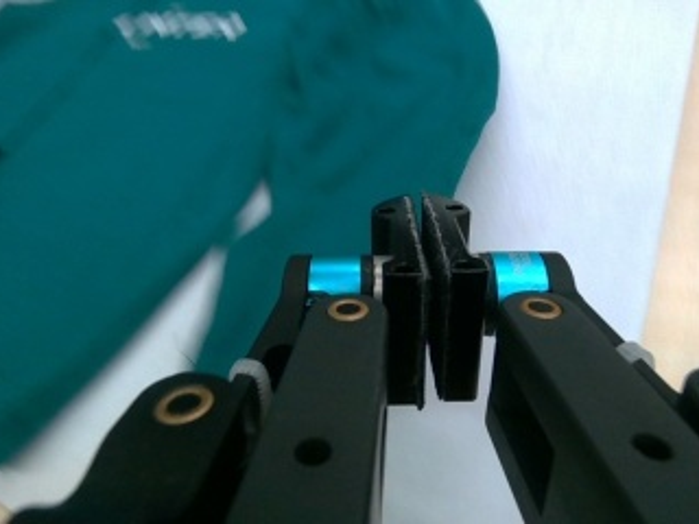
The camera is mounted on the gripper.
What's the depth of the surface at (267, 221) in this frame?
roughly 19.9 cm
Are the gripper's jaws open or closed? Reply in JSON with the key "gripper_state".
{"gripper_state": "closed"}
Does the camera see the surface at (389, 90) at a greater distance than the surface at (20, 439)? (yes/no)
yes
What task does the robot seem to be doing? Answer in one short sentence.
It seems to be handling a garment, perhaps to fold or straighten it.
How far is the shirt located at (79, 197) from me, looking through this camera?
roughly 24.1 cm
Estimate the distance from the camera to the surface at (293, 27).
roughly 30.8 cm
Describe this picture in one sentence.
A black gripper with blue metallic parts is held above a teal long-sleeved garment lying on a white surface.
